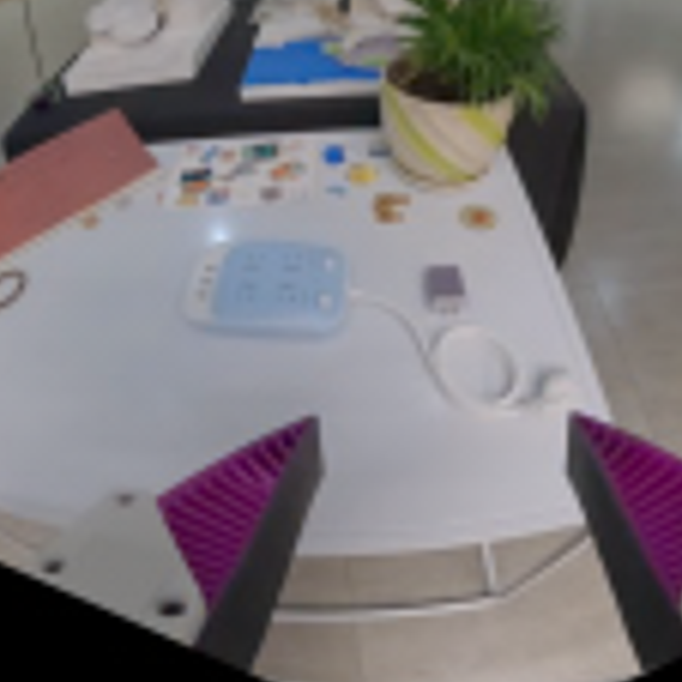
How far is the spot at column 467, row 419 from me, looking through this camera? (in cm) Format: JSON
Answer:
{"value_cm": 48.9}
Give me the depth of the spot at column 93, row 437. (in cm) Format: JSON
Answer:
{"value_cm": 49.3}
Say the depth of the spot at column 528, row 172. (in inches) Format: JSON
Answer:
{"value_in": 38.3}
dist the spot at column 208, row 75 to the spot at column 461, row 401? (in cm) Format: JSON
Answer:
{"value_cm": 87.2}
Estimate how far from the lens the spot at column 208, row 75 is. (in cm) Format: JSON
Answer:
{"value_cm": 98.4}
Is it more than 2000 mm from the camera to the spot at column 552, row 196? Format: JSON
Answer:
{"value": false}
